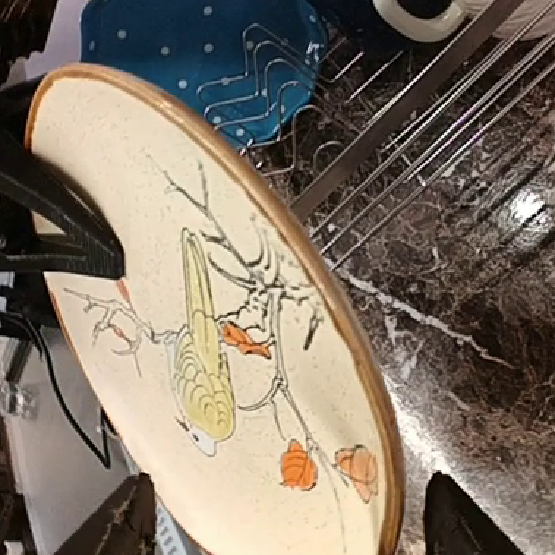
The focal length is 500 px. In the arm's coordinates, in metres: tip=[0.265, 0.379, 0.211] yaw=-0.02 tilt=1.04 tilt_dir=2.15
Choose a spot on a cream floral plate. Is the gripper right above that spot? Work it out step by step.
Cream floral plate: at (235, 378)
Spot straight below the gripper: (362, 489)
Gap right in the image ≈ -0.041 m
Gap up in the image ≈ 0.030 m
Image right, in the arm's axes = (cos(yaw), sin(yaw)) = (cos(-0.02), sin(-0.02)) = (1.000, -0.020)
Image up, in the arm's axes = (-sin(yaw), cos(yaw)) = (0.020, 1.000)
Move = gap right × image right + gap up × image up = -0.041 × (1.000, -0.020) + 0.030 × (0.020, 1.000) = (-0.040, 0.031) m
Goal = tip + move = (0.265, 0.379) + (-0.040, 0.031) = (0.225, 0.410) m
Length of the move = √((-0.040)² + 0.031²) = 0.051 m
Lined up (within 0.02 m)? 0.051 ≥ 0.02, so no
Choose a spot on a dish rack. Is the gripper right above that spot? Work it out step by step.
Dish rack: at (352, 87)
Spot straight below the gripper: (362, 489)
Gap right in the image ≈ -0.116 m
Gap up in the image ≈ 0.278 m
Image right, in the arm's axes = (cos(yaw), sin(yaw)) = (cos(-0.02), sin(-0.02)) = (1.000, -0.020)
Image up, in the arm's axes = (-sin(yaw), cos(yaw)) = (0.020, 1.000)
Move = gap right × image right + gap up × image up = -0.116 × (1.000, -0.020) + 0.278 × (0.020, 1.000) = (-0.110, 0.280) m
Goal = tip + move = (0.265, 0.379) + (-0.110, 0.280) = (0.155, 0.659) m
Length of the move = √((-0.110)² + 0.280²) = 0.301 m
Lined up (within 0.02 m)? 0.301 ≥ 0.02, so no
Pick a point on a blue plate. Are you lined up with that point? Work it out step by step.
Blue plate: at (179, 13)
Spot straight below the gripper: (362, 489)
Gap right in the image ≈ -0.173 m
Gap up in the image ≈ 0.307 m
Image right, in the arm's axes = (cos(yaw), sin(yaw)) = (cos(-0.02), sin(-0.02)) = (1.000, -0.020)
Image up, in the arm's axes = (-sin(yaw), cos(yaw)) = (0.020, 1.000)
Move = gap right × image right + gap up × image up = -0.173 × (1.000, -0.020) + 0.307 × (0.020, 1.000) = (-0.167, 0.310) m
Goal = tip + move = (0.265, 0.379) + (-0.167, 0.310) = (0.098, 0.689) m
Length of the move = √((-0.167)² + 0.310²) = 0.352 m
Lined up (within 0.02 m)? 0.352 ≥ 0.02, so no
